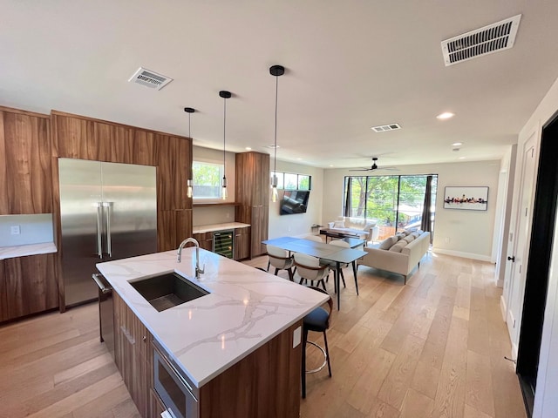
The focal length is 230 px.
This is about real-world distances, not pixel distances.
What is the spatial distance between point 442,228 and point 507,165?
8.61 ft

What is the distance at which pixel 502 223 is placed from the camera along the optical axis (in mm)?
4297

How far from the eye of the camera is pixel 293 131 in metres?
3.65

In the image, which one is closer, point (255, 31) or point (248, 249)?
point (255, 31)

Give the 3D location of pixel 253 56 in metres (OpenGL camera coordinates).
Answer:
(-0.18, 1.08, -1.65)

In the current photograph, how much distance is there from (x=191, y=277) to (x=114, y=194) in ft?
7.05

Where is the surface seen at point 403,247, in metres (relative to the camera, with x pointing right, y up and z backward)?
(2.36, -0.74, -4.45)

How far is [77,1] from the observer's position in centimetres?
120

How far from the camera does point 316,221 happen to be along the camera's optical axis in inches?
355

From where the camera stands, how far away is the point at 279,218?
7113 millimetres

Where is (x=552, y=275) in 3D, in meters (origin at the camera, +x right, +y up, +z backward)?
(1.71, -0.42, -1.47)

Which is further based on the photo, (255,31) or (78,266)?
(78,266)

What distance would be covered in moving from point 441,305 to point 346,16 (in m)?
4.03

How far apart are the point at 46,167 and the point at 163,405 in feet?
11.0

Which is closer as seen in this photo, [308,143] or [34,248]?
[34,248]

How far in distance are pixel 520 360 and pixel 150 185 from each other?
4.87 meters

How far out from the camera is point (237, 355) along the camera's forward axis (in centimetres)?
110

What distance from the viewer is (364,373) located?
2205mm

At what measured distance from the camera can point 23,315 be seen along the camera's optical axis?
9.47ft

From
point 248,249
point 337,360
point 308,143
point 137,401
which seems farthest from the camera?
point 248,249

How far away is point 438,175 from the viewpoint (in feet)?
22.0

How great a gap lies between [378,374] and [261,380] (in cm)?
149

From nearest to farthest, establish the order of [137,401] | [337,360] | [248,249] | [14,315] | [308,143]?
[137,401]
[337,360]
[14,315]
[308,143]
[248,249]
